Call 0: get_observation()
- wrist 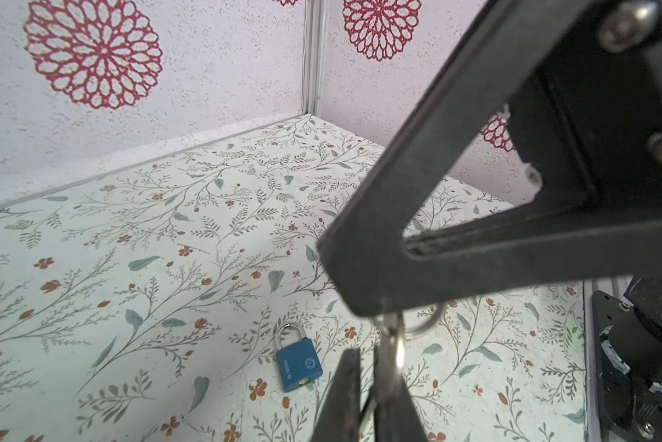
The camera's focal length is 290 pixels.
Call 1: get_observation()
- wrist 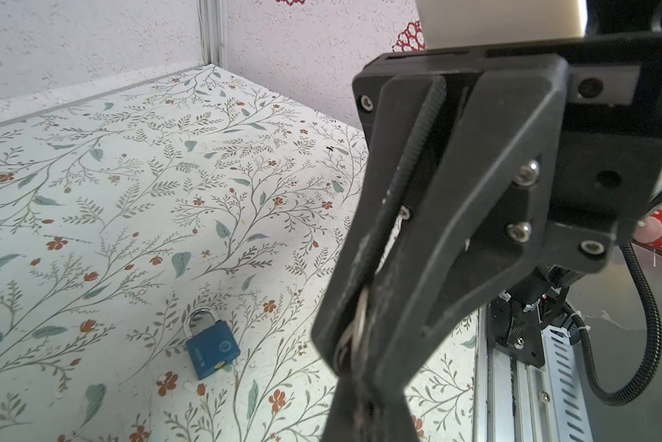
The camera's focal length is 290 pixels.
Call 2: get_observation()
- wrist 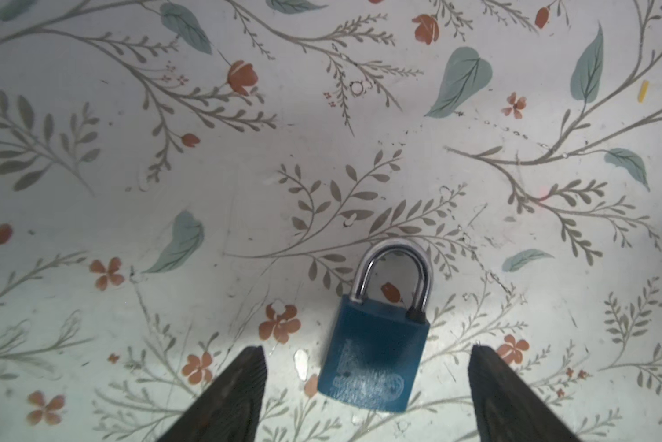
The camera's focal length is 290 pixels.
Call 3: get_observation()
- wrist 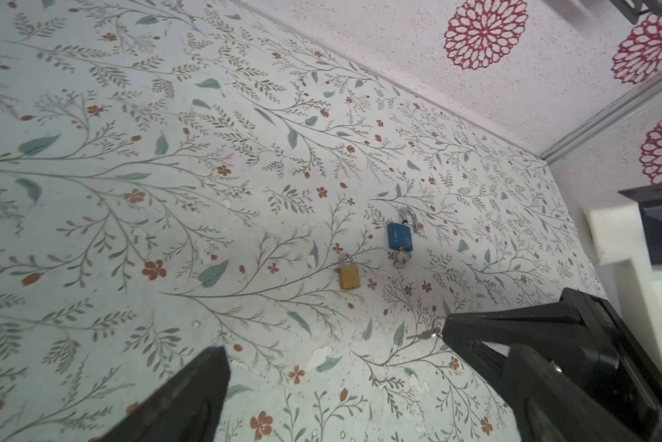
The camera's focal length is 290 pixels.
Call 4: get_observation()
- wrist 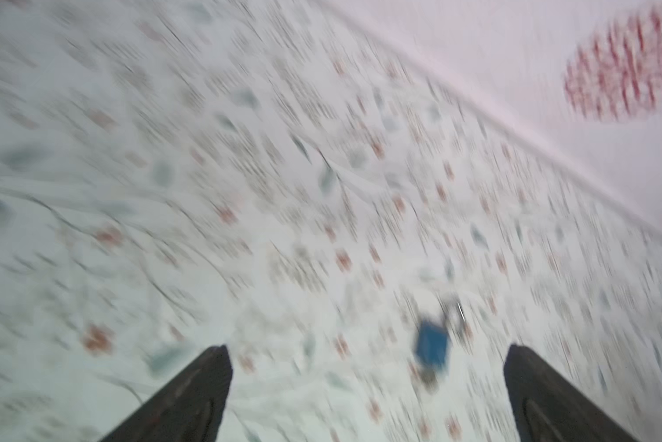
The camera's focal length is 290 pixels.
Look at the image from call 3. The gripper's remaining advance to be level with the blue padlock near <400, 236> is 298 mm.
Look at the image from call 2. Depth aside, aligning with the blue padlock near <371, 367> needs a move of 3 mm to the right and 19 mm down.
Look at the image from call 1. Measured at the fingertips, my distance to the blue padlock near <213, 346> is 247 mm.
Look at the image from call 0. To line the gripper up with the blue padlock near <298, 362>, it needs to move 65 mm to the left.
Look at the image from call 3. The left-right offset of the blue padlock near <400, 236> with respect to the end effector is 51 mm to the right.
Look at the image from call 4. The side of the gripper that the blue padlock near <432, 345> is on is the right.
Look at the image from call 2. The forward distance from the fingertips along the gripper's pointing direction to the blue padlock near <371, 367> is 12 mm.
